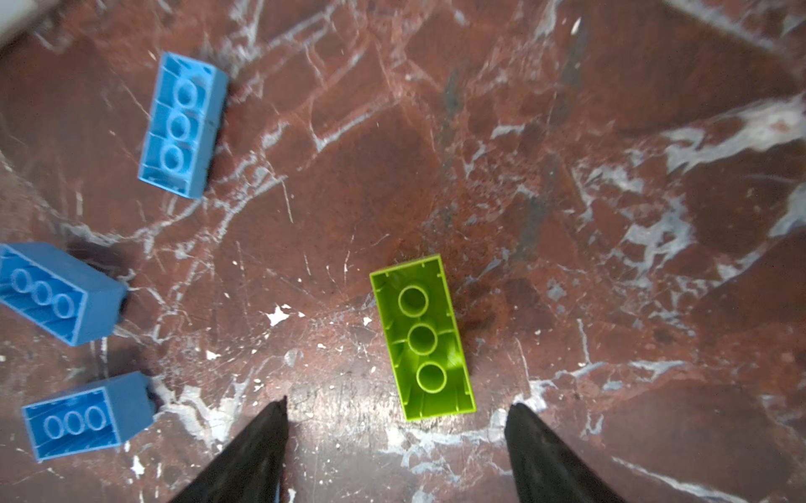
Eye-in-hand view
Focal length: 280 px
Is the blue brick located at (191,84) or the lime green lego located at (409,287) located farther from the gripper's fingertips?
The blue brick.

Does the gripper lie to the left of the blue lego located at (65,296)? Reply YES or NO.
NO.

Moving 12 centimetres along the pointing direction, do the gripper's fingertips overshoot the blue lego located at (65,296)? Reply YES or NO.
YES.

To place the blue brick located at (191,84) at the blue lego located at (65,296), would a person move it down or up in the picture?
Down.

